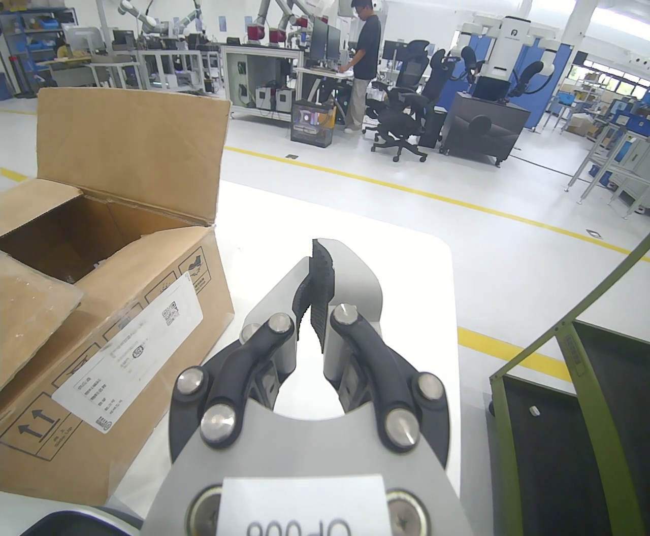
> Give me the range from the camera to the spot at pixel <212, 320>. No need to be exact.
0.31 m.
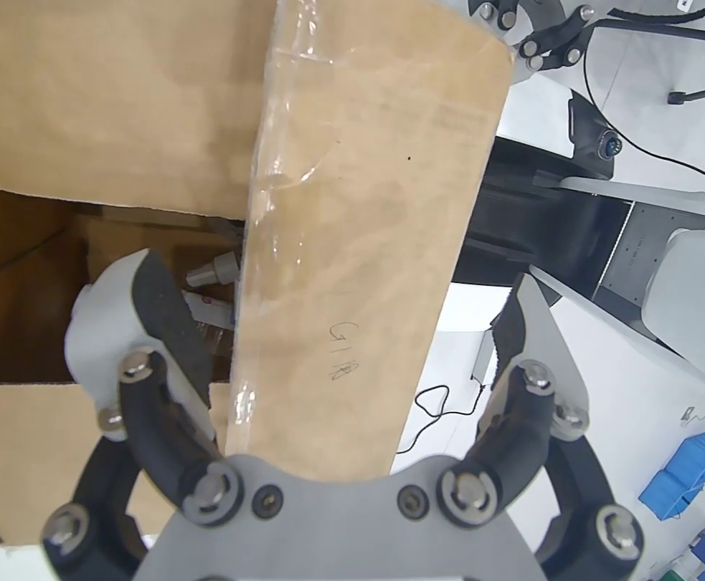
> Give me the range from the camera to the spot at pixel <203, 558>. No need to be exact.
0.05 m.
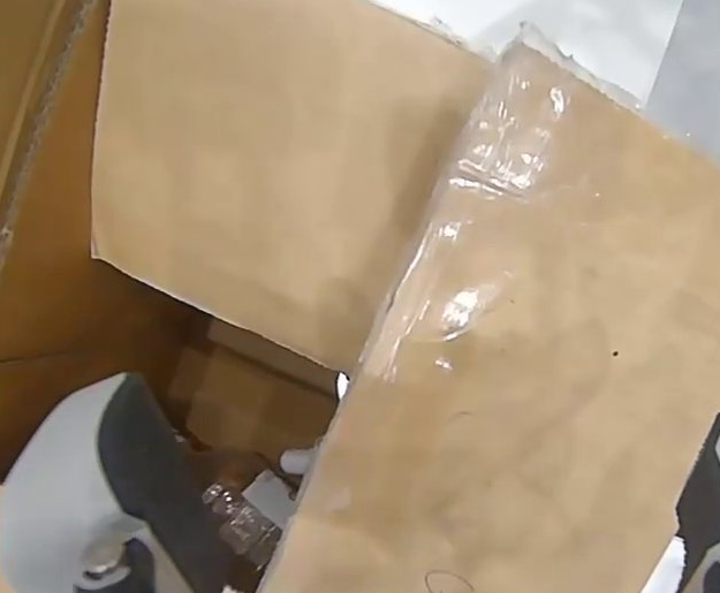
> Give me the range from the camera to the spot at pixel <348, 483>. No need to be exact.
0.16 m.
